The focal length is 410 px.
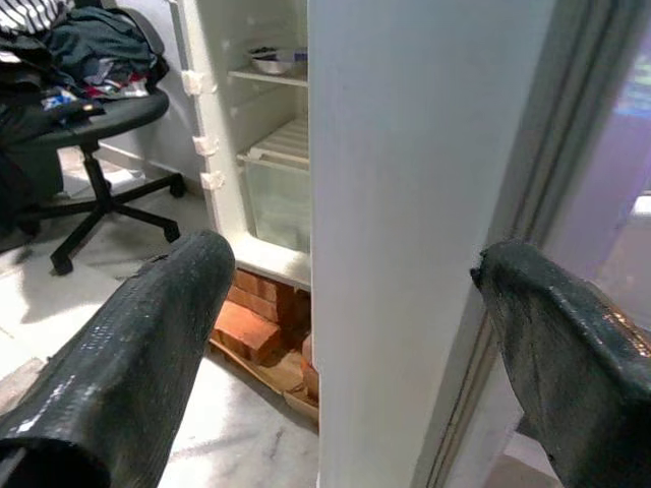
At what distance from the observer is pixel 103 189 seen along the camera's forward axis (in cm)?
138.2

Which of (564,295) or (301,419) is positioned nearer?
(564,295)

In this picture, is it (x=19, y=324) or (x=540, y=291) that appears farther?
(x=19, y=324)

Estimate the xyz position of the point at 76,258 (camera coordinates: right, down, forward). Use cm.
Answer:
(-78.7, 5.4, 131.1)

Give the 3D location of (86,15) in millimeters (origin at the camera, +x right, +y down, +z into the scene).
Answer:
(-664, -632, 1152)

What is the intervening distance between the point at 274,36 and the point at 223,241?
2.896ft

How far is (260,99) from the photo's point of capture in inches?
34.99

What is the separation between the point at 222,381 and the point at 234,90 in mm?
633

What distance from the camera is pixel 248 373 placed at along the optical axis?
0.961 metres

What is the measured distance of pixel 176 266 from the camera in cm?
8.0

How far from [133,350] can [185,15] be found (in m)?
0.744

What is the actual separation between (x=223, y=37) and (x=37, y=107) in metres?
0.571

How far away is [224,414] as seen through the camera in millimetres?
885

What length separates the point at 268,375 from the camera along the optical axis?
939 millimetres

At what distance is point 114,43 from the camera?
1.132 m

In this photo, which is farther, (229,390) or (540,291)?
(229,390)

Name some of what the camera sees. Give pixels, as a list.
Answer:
- door (407, 203)

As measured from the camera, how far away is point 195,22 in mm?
683
